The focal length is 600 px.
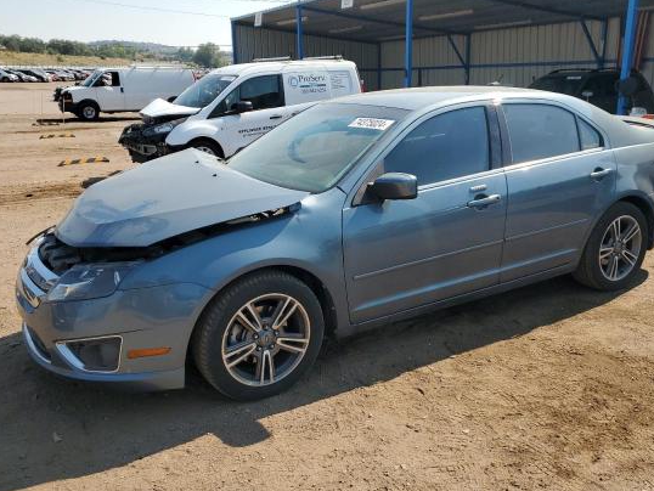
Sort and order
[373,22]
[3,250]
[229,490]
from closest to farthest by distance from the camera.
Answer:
1. [229,490]
2. [3,250]
3. [373,22]

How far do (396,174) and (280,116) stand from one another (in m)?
6.90

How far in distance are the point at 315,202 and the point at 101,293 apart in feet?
4.12

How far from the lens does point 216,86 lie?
34.4 ft

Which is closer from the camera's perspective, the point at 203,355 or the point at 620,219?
the point at 203,355

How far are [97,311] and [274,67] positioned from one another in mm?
8071

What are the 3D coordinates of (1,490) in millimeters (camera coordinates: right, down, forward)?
(-1467, 1106, 2711)

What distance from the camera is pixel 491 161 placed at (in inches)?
158

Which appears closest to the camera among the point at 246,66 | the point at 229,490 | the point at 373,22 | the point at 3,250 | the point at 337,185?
the point at 229,490

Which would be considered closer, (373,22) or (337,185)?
(337,185)

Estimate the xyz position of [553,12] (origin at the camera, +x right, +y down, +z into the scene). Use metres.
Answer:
(6.82, -7.00, 17.81)

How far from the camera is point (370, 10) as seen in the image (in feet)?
62.4

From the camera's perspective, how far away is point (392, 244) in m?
3.58

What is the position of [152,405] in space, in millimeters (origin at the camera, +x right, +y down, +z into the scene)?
(-984, 903, 3377)

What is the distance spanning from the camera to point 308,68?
414 inches

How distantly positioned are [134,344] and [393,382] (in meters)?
1.51

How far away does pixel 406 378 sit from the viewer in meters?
3.61

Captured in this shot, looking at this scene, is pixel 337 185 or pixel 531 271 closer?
pixel 337 185

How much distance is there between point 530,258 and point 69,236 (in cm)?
302

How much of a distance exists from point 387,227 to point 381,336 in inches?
38.7

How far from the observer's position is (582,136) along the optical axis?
4491 millimetres

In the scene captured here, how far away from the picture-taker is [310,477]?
2.76m

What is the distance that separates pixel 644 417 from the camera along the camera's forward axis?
3147mm
